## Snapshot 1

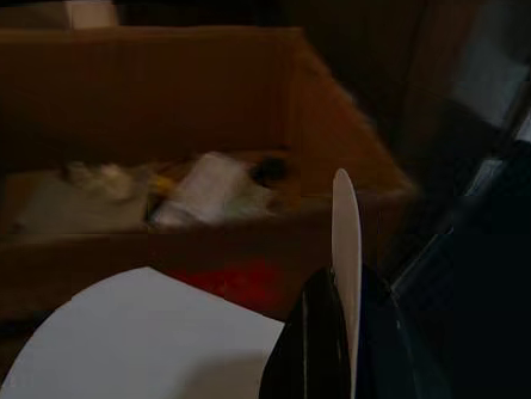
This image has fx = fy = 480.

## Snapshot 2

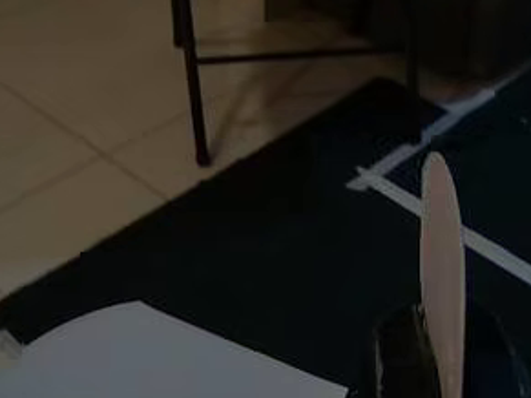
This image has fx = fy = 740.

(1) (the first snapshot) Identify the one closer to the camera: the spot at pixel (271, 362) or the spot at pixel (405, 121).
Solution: the spot at pixel (271, 362)
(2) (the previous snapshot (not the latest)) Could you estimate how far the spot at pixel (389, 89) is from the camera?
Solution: 62.4 centimeters
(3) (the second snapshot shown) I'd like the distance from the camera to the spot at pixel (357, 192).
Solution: 121.7 centimeters
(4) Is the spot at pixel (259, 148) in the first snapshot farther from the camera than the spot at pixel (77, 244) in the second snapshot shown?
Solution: no
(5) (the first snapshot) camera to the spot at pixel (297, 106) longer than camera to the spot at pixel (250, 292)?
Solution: yes
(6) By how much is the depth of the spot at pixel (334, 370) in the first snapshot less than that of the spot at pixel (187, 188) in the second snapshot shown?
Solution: 116.3 centimeters
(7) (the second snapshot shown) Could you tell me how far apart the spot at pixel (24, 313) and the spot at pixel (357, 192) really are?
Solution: 52.3 centimeters
